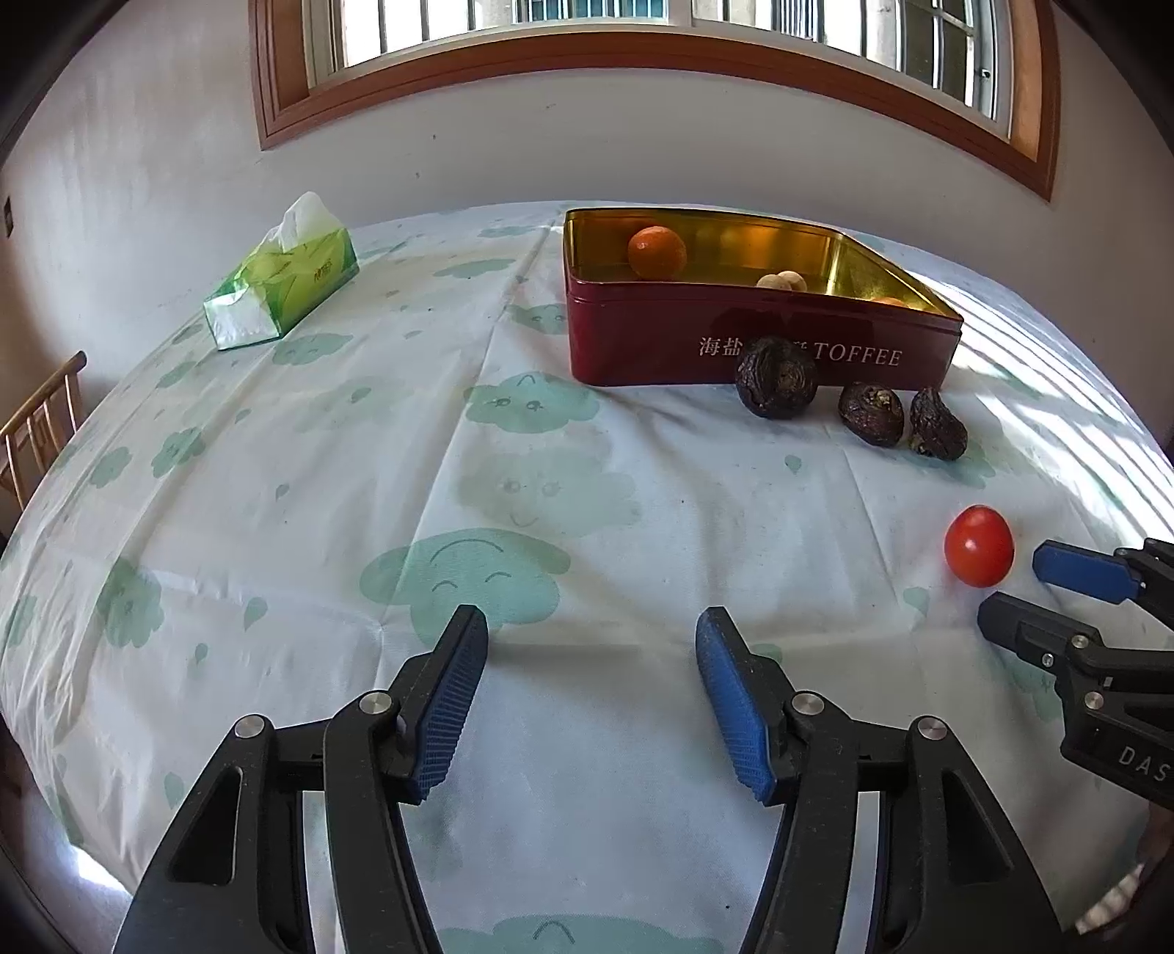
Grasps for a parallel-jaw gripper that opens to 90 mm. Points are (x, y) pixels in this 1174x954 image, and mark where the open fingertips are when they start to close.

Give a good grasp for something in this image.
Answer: [[908, 403], [916, 470]]

